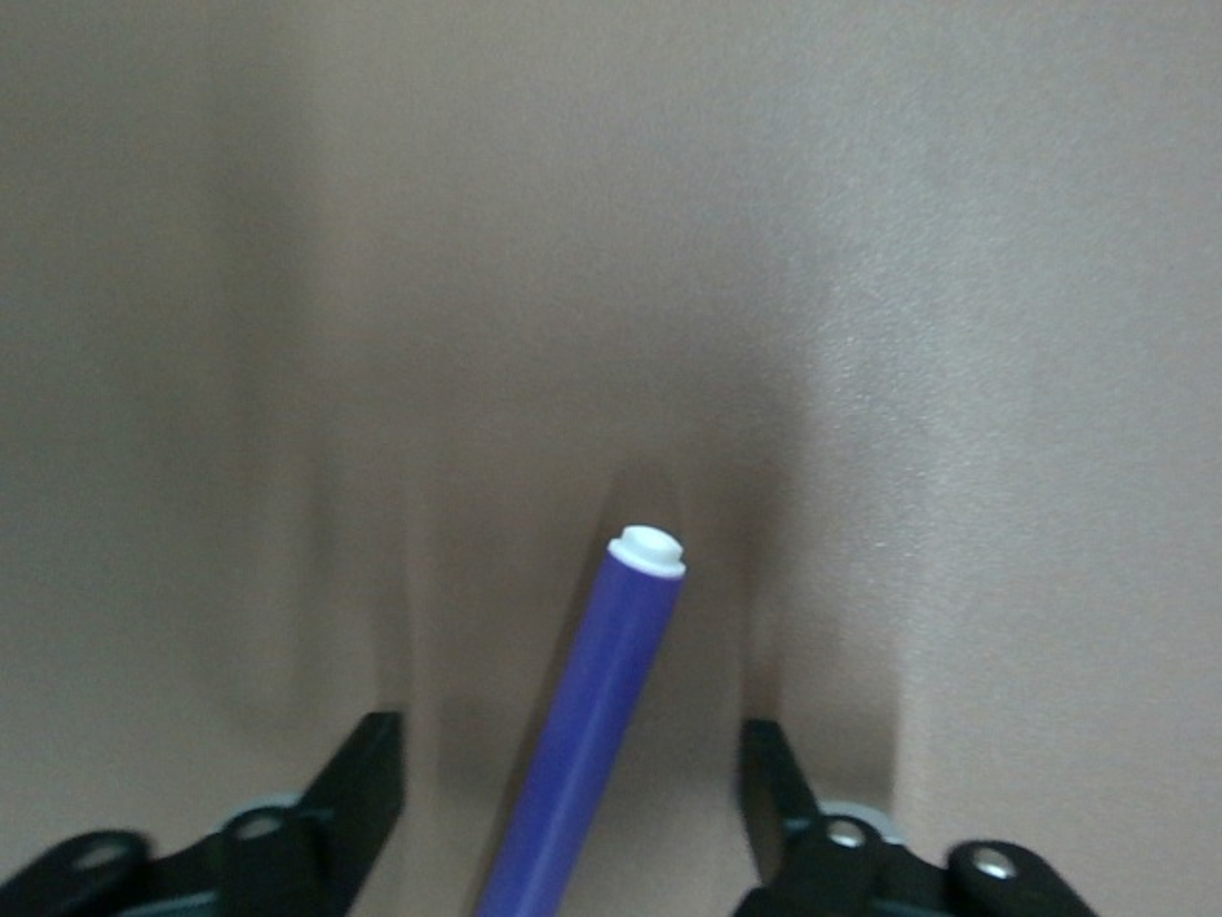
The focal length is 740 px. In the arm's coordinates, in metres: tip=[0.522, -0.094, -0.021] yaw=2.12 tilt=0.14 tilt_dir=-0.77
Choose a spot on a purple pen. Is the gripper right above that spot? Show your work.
Purple pen: pixel (594, 738)
Spot straight below the gripper: (570, 746)
Offset right in the image ~ 0.011 m
Offset up in the image ~ 0.016 m
Image right, in the arm's axes = (cos(yaw), sin(yaw)) = (cos(2.12), sin(2.12)) = (-0.522, 0.853)
Image up, in the arm's axes = (-sin(yaw), cos(yaw)) = (-0.853, -0.522)
Move = offset right * image right + offset up * image up = 0.011 * (-0.522, 0.853) + 0.016 * (-0.853, -0.522) = (-0.019, 0.001) m
New position = tip + move = (0.522, -0.094) + (-0.019, 0.001) = (0.503, -0.093) m
Distance to move = sqrt((-0.019)**2 + 0.001**2) = 0.019 m
Lined up (within 0.02 m)? 0.019 < 0.02, so yes
